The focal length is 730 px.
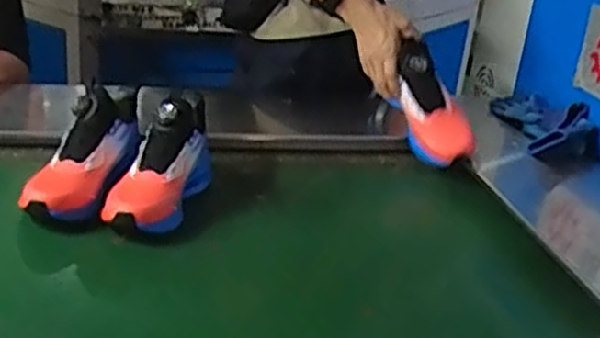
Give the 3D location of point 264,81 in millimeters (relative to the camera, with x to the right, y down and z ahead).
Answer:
(-74, -181, 1498)

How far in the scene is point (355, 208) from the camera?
1159 mm

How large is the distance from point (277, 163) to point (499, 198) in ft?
1.121

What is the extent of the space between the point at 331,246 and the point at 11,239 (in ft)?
1.612

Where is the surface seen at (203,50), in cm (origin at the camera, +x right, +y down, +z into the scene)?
(-22.3, -27.3, 168.1)

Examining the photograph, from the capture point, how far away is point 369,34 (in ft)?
3.747

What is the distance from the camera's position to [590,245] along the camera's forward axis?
1220 mm

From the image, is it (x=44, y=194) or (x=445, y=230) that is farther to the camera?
(x=445, y=230)

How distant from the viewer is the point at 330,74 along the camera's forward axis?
137.3cm

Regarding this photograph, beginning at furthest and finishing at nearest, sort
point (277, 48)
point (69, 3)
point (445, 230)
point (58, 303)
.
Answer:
point (69, 3) > point (277, 48) > point (445, 230) > point (58, 303)

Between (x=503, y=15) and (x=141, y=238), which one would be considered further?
(x=503, y=15)

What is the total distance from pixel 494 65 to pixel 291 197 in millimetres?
631

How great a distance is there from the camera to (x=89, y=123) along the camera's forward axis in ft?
3.058

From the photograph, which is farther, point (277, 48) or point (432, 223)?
point (277, 48)

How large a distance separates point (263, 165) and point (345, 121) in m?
0.331

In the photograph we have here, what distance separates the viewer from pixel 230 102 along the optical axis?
1547 millimetres

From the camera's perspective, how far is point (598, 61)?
1196 millimetres

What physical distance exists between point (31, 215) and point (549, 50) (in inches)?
38.46

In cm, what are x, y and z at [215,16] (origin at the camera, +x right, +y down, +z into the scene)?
(-19.6, -35.2, 168.2)

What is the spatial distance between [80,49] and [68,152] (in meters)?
0.963

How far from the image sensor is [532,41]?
1.404 m

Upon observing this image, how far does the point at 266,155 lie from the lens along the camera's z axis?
45.71 inches

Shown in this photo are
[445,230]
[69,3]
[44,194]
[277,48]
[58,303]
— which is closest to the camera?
[58,303]
